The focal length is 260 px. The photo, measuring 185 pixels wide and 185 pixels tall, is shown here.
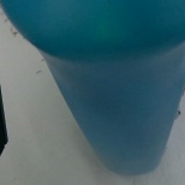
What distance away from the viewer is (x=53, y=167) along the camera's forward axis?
194mm

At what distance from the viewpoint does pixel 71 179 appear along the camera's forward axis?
18.9 centimetres

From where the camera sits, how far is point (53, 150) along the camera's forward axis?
0.199 m

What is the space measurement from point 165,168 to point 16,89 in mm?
135

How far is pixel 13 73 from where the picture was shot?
232 mm

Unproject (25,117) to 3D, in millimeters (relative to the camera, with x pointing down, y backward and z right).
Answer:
(20, -213, -53)

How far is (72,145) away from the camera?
19.8 cm

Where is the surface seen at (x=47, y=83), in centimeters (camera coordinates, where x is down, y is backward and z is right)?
(-0.8, -22.3, -3.8)

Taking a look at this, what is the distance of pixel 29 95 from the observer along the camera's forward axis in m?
0.220

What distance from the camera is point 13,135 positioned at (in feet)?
0.683

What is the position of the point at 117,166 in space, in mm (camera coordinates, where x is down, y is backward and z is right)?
(45, -161, 15)

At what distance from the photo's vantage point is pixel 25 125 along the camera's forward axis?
0.688 ft

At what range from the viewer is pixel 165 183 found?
179 millimetres
